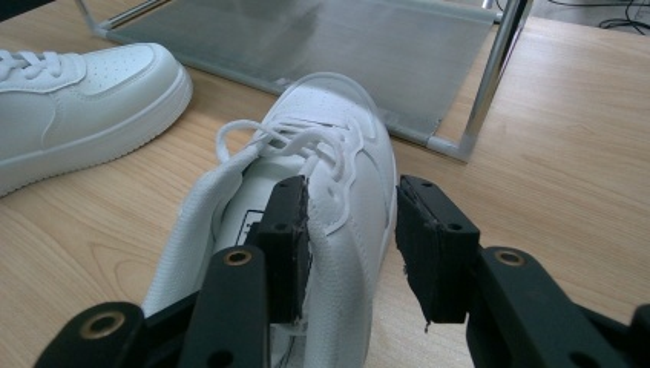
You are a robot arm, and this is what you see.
Now determine: the spot at pixel x=640, y=197 or the spot at pixel x=502, y=115, which is farther from the camera?
spot at pixel x=502, y=115
Now determine: the spot at pixel x=503, y=181 or the spot at pixel x=253, y=77, which is farther from the camera?
spot at pixel x=253, y=77
Now determine: the spot at pixel x=167, y=187 or the spot at pixel x=549, y=270, which is farther from the camera?
spot at pixel x=167, y=187
Estimate the camera's range to the spot at pixel x=36, y=229. (Unit: centimetres)
24.7
Using depth, how far is the spot at pixel x=640, y=197 from the spot at pixel x=253, y=77, in centimetres?
35.2
Tell me how far it is between the spot at pixel x=36, y=229 and the spot at pixel x=549, y=270. (Unit: centimetres)
36.2
Calculate the distance from the spot at pixel x=503, y=181 to the spot at pixel x=167, y=187. (Unit: centimetres)
26.5
